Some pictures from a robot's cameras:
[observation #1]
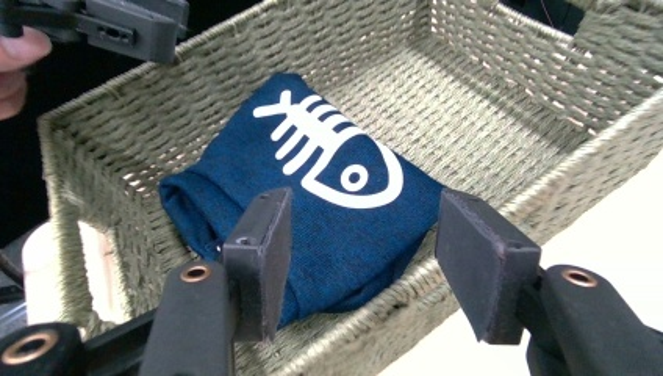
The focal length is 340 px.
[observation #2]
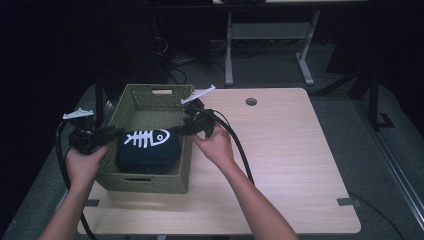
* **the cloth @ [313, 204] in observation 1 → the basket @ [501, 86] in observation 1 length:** 23.6 cm
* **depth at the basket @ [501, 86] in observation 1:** 34.3 cm
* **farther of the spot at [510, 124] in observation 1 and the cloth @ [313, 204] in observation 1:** the spot at [510, 124] in observation 1
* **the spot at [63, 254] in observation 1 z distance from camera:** 18.4 cm
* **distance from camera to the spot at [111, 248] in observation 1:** 23.8 cm
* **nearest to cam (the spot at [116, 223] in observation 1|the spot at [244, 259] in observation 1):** the spot at [244, 259] in observation 1
